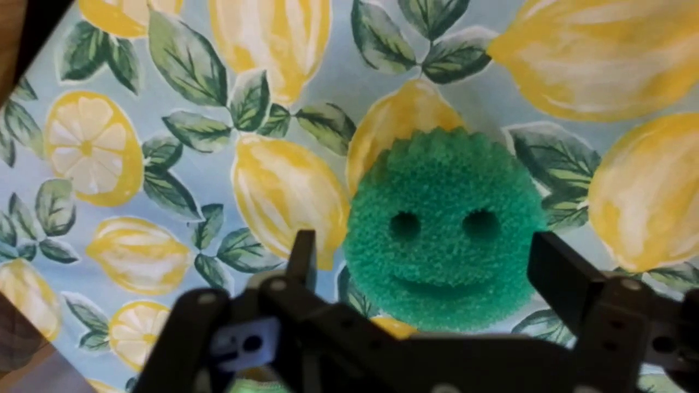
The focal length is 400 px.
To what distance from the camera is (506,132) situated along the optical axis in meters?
0.201

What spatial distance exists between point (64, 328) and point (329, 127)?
0.941ft

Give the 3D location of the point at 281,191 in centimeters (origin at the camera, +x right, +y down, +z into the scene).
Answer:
(-4.2, -0.3, 24.1)

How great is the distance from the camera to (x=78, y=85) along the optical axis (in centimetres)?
24.9

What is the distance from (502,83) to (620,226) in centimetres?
9.5

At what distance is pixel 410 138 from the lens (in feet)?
0.669

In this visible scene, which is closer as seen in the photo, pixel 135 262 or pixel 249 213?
pixel 249 213

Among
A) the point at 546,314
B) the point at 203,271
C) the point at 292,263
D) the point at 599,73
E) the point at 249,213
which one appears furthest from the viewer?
the point at 203,271

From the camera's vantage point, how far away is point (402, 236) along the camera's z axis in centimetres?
19.2

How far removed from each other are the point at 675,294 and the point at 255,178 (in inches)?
9.30

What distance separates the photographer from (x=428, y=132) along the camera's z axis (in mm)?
208

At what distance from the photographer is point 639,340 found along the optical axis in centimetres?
8.6

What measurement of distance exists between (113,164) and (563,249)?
0.863ft

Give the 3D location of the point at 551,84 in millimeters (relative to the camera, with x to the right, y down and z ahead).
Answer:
(95, -53, 190)

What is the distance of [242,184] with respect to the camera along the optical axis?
9.66 inches

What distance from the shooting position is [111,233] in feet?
0.927

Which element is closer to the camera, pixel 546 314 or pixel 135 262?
pixel 546 314
